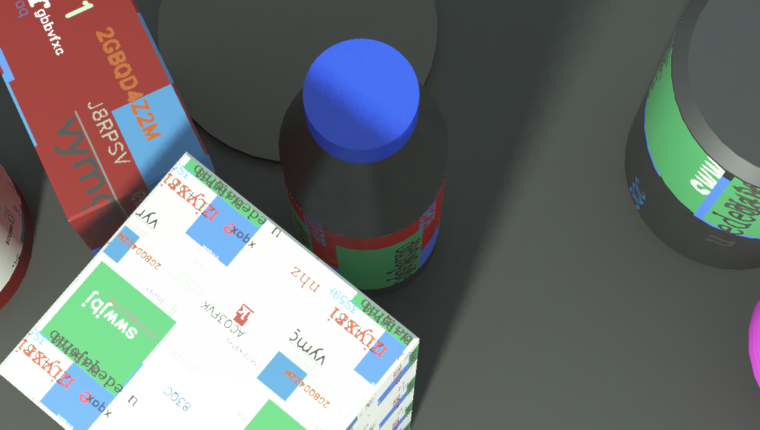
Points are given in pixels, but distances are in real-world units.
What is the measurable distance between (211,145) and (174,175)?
0.201 m

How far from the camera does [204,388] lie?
0.390 metres

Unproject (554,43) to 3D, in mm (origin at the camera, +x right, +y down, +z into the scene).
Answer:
(61, -60, 610)

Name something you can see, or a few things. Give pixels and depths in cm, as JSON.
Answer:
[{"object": "bottle", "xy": [366, 166], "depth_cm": 46.1}]

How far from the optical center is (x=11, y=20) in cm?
43.6

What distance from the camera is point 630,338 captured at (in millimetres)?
585

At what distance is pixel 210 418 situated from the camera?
38.8 cm

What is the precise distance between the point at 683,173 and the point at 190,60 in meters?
0.183

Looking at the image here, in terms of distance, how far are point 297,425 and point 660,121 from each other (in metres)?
0.184

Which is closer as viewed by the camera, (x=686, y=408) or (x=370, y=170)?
(x=370, y=170)

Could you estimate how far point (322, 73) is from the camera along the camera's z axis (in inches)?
17.58

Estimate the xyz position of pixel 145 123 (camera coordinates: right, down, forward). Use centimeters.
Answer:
(-5.8, -2.3, 43.0)

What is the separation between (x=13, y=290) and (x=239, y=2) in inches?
5.01

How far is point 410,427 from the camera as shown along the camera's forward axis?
1.897 ft

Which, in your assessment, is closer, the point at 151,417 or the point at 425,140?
the point at 151,417

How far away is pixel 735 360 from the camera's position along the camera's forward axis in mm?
583

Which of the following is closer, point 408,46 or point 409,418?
point 409,418

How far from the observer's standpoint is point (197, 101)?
601 millimetres
